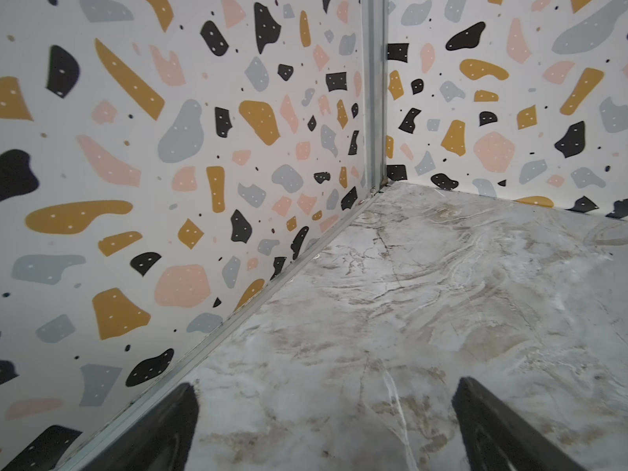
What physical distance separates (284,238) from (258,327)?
0.160 metres

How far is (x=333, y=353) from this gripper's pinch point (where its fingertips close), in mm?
157

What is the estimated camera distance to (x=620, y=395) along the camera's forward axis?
0.580 ft

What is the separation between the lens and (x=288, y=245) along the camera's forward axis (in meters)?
0.424

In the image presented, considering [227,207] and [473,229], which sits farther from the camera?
[473,229]

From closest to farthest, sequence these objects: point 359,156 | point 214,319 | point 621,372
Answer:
1. point 621,372
2. point 214,319
3. point 359,156

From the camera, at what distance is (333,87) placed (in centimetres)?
42.1

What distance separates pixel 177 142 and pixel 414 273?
0.287 m

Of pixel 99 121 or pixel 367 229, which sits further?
pixel 367 229

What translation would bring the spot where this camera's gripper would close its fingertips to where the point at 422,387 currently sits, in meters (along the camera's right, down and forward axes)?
(0.084, 0.060, 0.112)

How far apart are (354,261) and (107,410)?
30.4 cm

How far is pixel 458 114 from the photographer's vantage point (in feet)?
1.400

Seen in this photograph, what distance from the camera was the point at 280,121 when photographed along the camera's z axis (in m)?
0.362

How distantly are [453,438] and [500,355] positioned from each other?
82mm

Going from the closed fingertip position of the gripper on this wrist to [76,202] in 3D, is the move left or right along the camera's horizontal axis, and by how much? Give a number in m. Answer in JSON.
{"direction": "left", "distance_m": 0.197}

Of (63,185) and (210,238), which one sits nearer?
(63,185)

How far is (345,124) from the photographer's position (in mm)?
464

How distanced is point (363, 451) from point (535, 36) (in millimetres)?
478

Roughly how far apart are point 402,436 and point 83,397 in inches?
11.53

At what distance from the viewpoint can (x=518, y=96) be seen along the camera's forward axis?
371 millimetres

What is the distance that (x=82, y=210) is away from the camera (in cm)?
22.9

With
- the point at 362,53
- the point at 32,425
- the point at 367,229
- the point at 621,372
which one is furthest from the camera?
the point at 362,53

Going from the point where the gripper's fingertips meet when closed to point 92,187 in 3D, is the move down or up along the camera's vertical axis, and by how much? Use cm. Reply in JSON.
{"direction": "up", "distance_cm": 9.2}

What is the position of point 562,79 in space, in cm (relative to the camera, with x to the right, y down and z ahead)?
(32.1, -18.8, 33.6)

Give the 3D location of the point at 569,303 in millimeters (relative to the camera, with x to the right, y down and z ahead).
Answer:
(248, 62, 242)

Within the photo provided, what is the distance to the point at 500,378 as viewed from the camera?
199 mm

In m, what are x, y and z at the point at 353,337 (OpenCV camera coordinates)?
(0.039, 0.093, 0.251)
